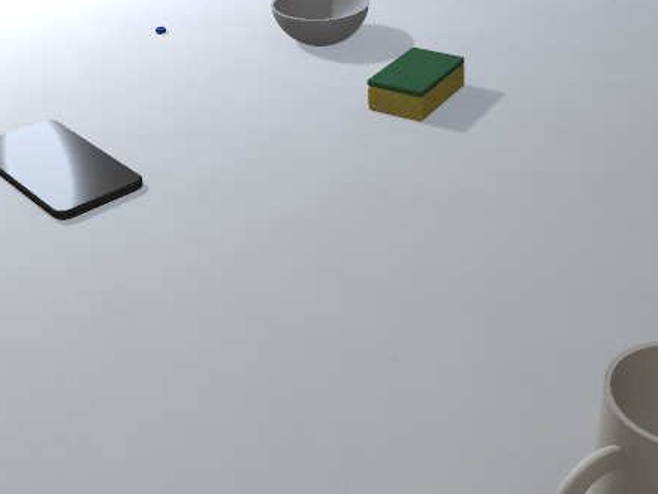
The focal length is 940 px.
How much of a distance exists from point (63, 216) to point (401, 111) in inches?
12.07

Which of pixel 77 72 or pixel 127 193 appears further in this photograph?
pixel 77 72

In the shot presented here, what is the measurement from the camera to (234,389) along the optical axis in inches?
22.38

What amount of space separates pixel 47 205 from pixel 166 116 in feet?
0.579

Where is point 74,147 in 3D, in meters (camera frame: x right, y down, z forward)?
(-0.216, -0.085, 0.819)

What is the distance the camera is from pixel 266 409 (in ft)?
1.815

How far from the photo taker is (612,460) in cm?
38.8

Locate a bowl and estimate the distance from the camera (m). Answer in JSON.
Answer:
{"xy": [320, 8], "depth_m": 1.043}

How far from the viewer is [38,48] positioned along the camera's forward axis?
1.031 metres

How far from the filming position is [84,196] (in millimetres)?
749

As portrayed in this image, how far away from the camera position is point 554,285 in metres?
0.633

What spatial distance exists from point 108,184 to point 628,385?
47.0 cm

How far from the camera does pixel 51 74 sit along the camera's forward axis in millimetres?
972

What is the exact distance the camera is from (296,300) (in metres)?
0.637

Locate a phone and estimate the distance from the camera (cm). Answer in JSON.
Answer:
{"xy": [57, 168], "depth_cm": 79.0}

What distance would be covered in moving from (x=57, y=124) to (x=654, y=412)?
601 mm

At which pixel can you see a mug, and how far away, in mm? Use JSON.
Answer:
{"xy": [657, 479], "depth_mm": 385}

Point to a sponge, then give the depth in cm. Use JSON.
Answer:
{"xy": [416, 84], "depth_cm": 83.9}

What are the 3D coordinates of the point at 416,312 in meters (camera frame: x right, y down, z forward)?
(0.058, 0.043, 0.619)
